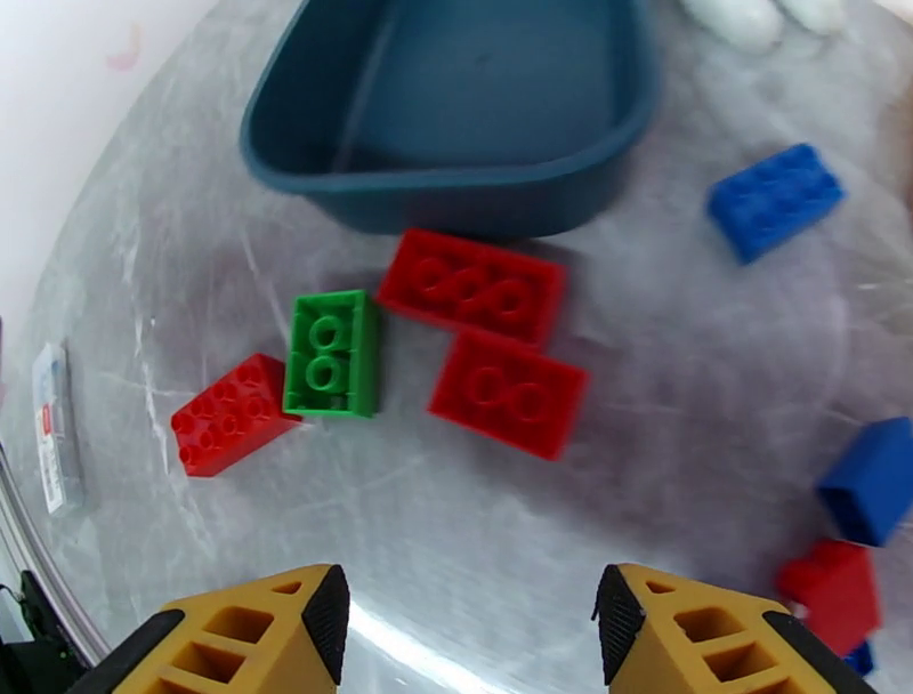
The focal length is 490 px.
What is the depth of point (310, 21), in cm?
18.6
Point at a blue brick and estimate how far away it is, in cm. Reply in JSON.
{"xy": [762, 206], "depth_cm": 15.7}
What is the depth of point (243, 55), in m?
0.287
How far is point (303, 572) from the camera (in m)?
0.083
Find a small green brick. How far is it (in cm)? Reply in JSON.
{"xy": [331, 372], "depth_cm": 18.6}
